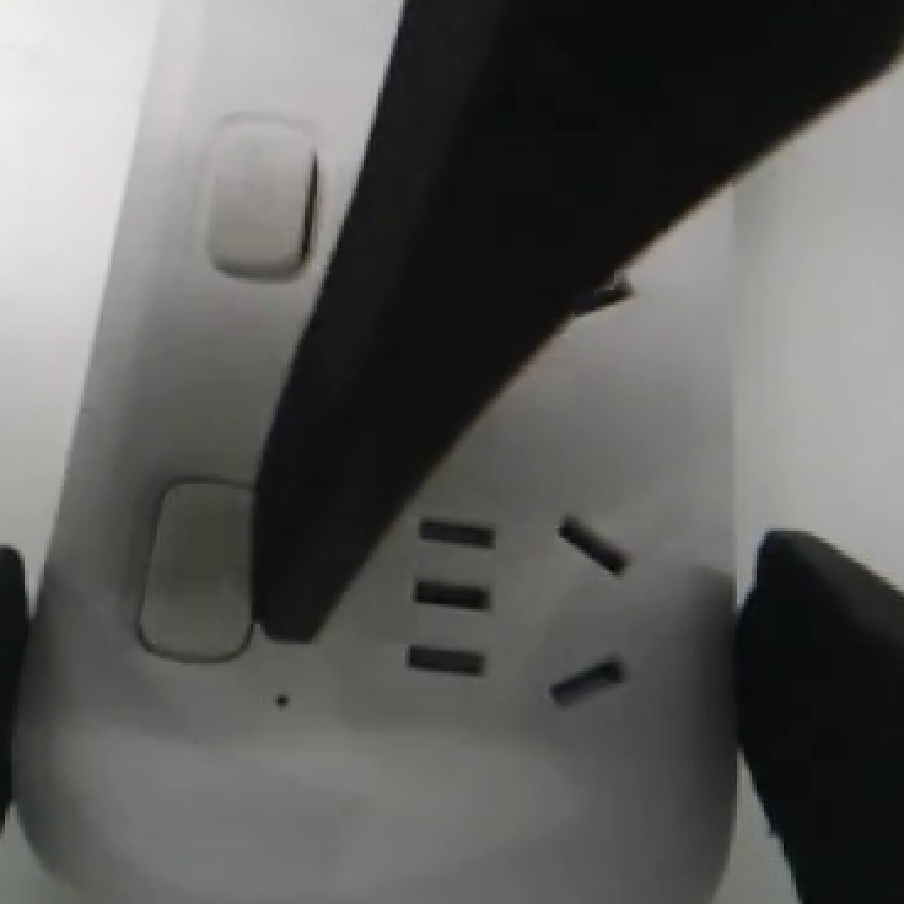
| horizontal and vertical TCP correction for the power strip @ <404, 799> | Right by 1 millimetre / down by 3 millimetres. |
